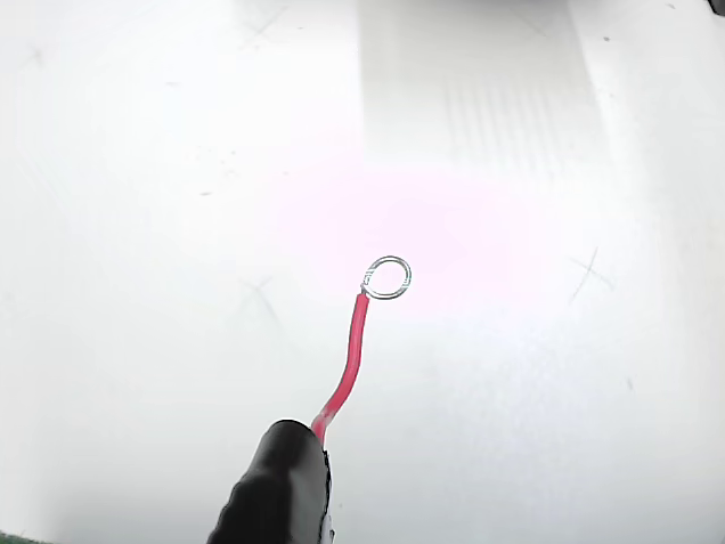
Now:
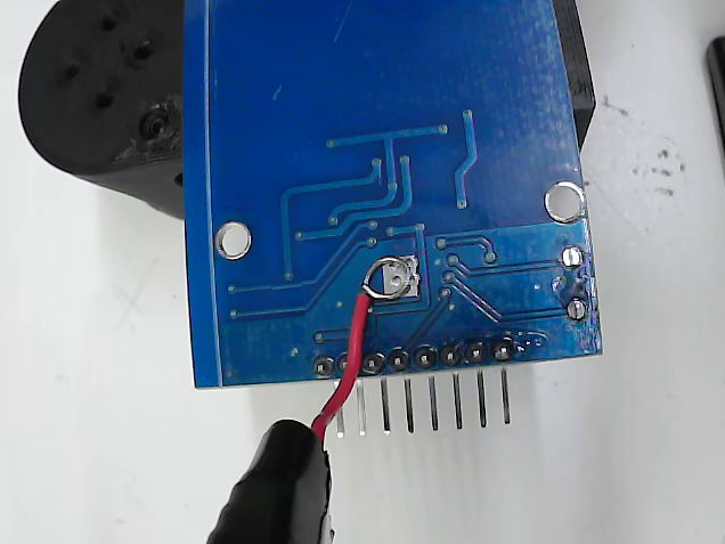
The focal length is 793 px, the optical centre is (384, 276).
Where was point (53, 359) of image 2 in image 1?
[169, 71]
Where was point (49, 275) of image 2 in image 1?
[181, 17]
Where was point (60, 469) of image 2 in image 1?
[151, 153]
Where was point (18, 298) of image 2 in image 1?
[144, 33]
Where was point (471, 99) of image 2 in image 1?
out of view
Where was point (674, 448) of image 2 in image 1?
[705, 151]
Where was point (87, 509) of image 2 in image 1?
[171, 185]
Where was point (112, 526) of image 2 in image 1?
[196, 197]
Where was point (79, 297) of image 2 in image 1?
[208, 29]
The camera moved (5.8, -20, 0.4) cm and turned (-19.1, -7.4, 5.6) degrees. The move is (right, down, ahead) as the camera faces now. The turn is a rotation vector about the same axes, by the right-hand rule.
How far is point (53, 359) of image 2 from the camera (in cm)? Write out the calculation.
In image 1: (169, 71)
Lens distortion: too large to triangulate
Depth ≈ 26.1 cm
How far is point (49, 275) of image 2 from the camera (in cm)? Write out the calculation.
In image 1: (181, 17)
Lens distortion: too large to triangulate
Depth ≈ 26.4 cm
